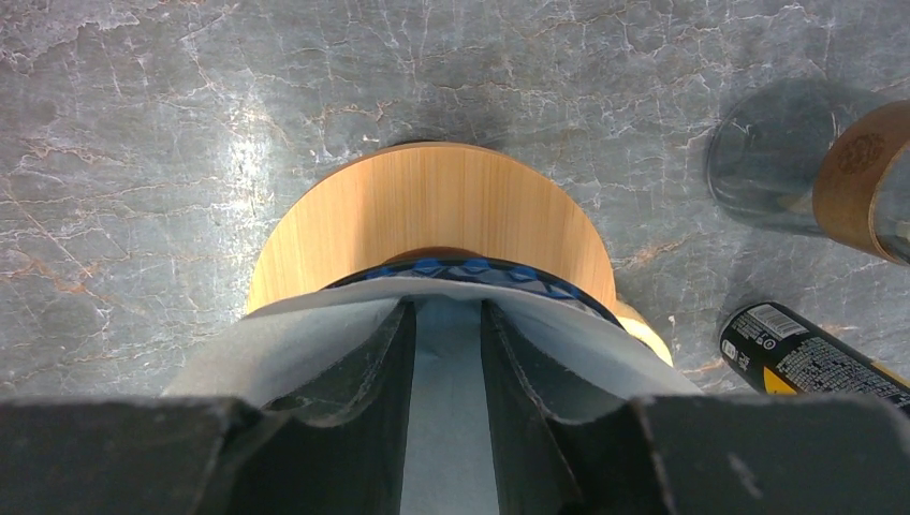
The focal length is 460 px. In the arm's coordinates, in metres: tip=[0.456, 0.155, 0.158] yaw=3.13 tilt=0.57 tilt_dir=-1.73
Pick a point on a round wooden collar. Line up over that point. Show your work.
Round wooden collar: at (425, 195)
Where the gripper would land: (446, 313)
Gap right in the image: about -0.005 m
Gap up in the image: about 0.039 m
Image right, in the arm's axes = (cos(yaw), sin(yaw)) = (cos(3.13), sin(3.13)) = (-1.000, 0.012)
Image up, in the arm's axes = (-sin(yaw), cos(yaw)) = (-0.012, -1.000)
Move = gap right * image right + gap up * image up = -0.005 * (-1.000, 0.012) + 0.039 * (-0.012, -1.000) = (0.005, -0.039) m
Goal = tip + move = (0.456, 0.155) + (0.005, -0.039) = (0.461, 0.116) m
Distance to move = sqrt(0.005^2 + (-0.039)^2) = 0.039 m
Lined up before the move (within 0.02 m)? 0.039 >= 0.02, so no
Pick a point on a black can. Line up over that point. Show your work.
Black can: at (788, 358)
Where the gripper would land: (446, 313)
Gap right in the image: about 0.212 m
Gap up in the image: about -0.084 m
Image right, in the arm's axes = (cos(yaw), sin(yaw)) = (cos(3.13), sin(3.13)) = (-1.000, 0.012)
Image up, in the arm's axes = (-sin(yaw), cos(yaw)) = (-0.012, -1.000)
Move = gap right * image right + gap up * image up = 0.212 * (-1.000, 0.012) + (-0.084) * (-0.012, -1.000) = (-0.211, 0.087) m
Goal = tip + move = (0.456, 0.155) + (-0.211, 0.087) = (0.245, 0.242) m
Distance to move = sqrt((-0.211)^2 + 0.087^2) = 0.228 m
Lined up before the move (within 0.02 m)? 0.228 >= 0.02, so no
